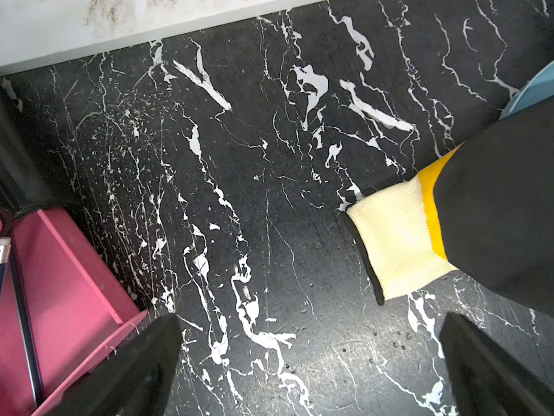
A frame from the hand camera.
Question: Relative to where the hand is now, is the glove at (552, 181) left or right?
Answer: right

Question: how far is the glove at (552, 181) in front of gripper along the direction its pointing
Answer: approx. 10.4 cm

